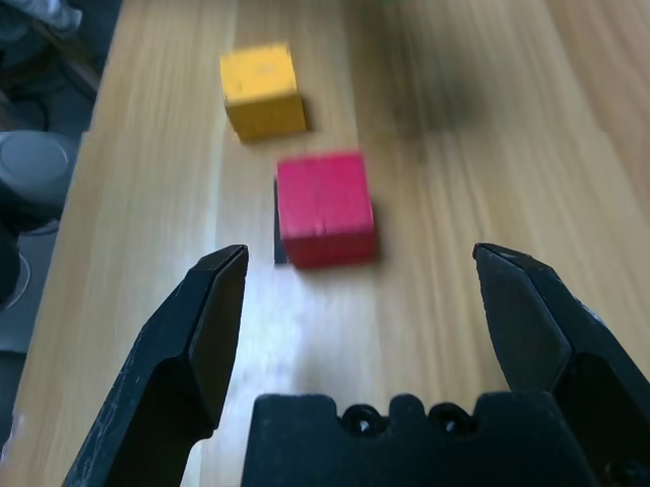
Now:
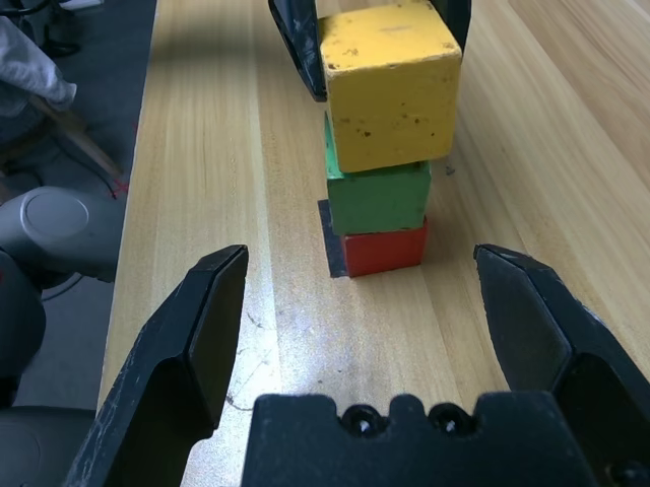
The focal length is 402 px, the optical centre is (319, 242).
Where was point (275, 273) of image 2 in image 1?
hidden
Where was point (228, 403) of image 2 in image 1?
hidden
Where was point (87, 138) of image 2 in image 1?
[93, 71]
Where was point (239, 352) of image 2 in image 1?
hidden
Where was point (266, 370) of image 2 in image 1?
hidden
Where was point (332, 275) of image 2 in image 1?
[277, 262]
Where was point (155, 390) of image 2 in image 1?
on the gripper
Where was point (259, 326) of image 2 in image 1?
hidden
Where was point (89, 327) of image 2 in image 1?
hidden
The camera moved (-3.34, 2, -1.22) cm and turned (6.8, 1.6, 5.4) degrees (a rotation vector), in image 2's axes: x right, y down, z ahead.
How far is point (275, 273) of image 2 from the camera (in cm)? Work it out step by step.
Same point in image 1: hidden, so can't triangulate
Depth ≈ 21.9 cm
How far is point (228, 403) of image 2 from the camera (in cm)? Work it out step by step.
Same point in image 1: hidden, so can't triangulate
Depth ≈ 18.5 cm
